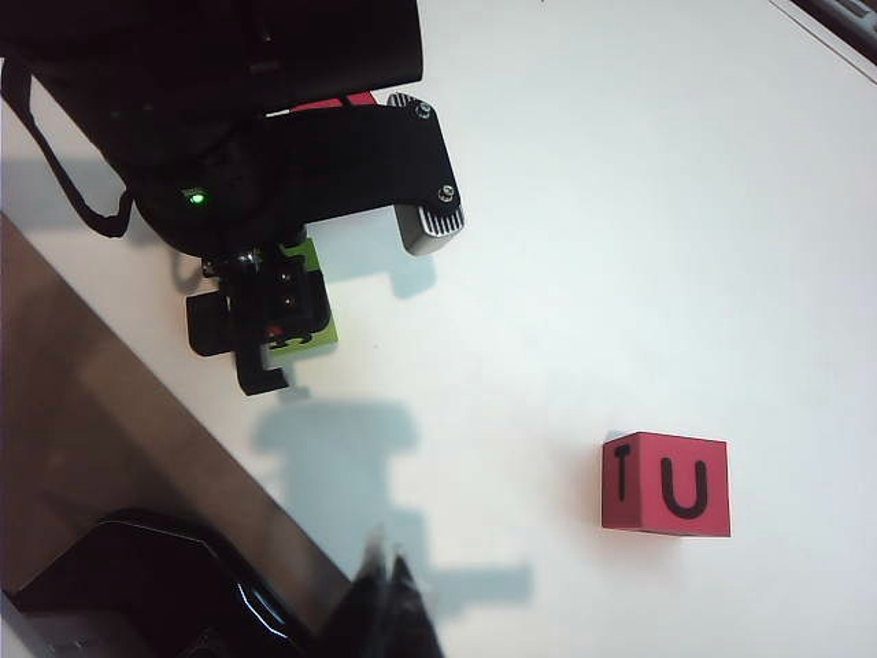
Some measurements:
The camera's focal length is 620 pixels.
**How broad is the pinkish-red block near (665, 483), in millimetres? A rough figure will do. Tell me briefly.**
Roughly 67 mm.

